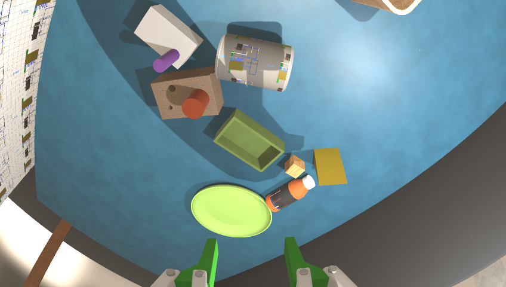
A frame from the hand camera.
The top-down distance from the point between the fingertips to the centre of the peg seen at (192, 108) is 0.13 m.
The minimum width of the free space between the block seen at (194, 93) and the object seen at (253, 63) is 0.01 m.
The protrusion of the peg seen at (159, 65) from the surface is 0.06 m.
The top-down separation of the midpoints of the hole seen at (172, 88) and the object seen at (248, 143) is 0.18 m.
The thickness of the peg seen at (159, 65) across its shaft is 0.02 m.
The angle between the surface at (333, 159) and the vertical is 0°.
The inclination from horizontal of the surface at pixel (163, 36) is 0°.
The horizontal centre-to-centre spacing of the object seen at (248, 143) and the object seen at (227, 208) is 0.23 m.
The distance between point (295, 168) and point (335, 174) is 0.09 m.
